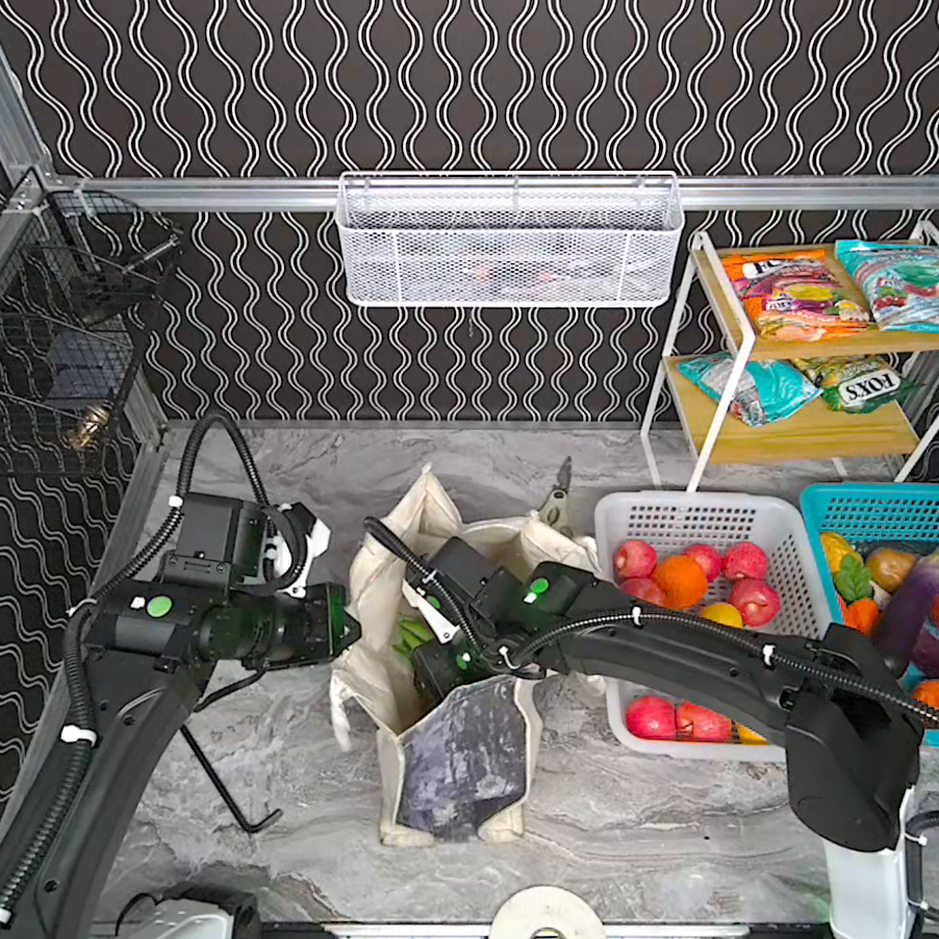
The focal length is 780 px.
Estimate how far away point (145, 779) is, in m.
0.483
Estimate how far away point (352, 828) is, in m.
0.854
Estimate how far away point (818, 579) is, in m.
0.937
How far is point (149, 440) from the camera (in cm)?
126.1
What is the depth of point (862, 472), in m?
1.176
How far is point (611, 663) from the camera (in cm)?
57.3
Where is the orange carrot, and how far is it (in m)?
(854, 580), 1.000 m
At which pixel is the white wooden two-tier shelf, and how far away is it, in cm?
(852, 348), 84.2 cm
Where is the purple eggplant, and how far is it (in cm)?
(909, 607), 95.9 cm
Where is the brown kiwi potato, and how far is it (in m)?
(888, 567), 1.006 m
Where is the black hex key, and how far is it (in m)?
(276, 813), 0.858 m
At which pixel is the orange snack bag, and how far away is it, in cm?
(798, 295), 84.4 cm
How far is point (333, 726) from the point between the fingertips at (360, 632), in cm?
9.3
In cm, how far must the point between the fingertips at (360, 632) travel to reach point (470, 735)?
14.5
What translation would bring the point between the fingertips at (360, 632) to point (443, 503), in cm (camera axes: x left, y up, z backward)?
-7.9, 12.7, -5.4
